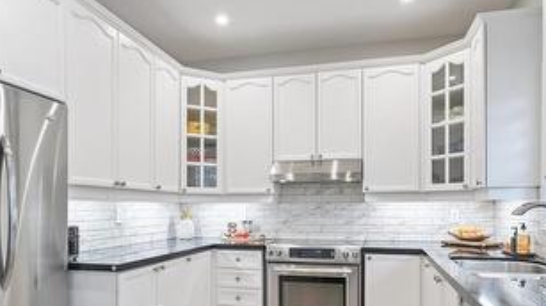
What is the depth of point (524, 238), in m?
2.68
